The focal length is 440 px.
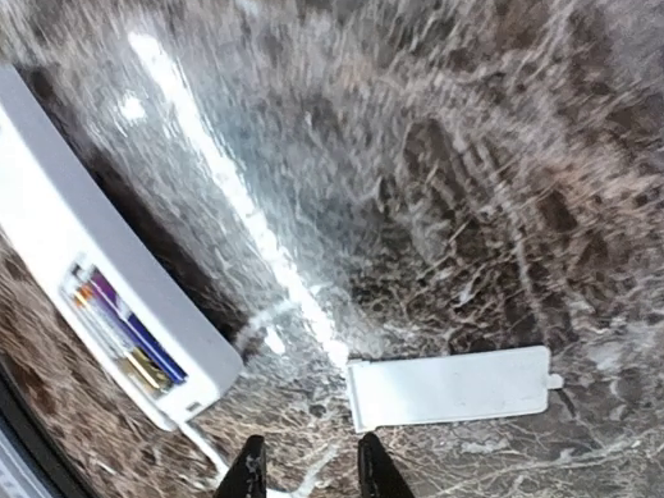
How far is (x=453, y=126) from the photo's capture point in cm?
10.7

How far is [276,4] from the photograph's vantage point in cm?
10.7

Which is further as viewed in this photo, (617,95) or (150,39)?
(150,39)

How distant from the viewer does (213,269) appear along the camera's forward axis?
0.13 metres

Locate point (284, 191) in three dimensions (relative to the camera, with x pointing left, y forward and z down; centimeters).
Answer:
(1.3, 12.2, -1.6)

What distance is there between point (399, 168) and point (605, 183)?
0.06 meters

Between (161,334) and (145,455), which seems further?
(145,455)

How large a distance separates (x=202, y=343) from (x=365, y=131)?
3.05 inches

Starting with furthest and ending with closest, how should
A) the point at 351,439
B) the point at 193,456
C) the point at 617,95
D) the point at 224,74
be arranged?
the point at 193,456 → the point at 351,439 → the point at 224,74 → the point at 617,95

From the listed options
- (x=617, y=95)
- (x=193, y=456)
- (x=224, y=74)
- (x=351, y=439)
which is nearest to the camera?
(x=617, y=95)

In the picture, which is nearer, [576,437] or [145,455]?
[576,437]

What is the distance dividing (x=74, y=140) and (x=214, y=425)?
0.12 m

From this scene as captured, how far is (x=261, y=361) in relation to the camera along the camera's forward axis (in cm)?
13.9

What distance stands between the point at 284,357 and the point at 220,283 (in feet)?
0.10

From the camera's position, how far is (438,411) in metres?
0.13

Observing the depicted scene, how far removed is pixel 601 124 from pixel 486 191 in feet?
0.12

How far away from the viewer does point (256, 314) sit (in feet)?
0.44

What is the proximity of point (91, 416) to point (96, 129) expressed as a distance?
5.08 inches

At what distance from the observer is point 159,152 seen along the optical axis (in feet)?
0.42

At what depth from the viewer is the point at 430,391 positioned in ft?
0.42

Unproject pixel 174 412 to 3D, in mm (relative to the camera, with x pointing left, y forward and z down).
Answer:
(51, 131, 54)

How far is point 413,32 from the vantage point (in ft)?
0.34

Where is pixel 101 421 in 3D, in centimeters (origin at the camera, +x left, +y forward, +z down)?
(10.4, 17.0, 8.0)
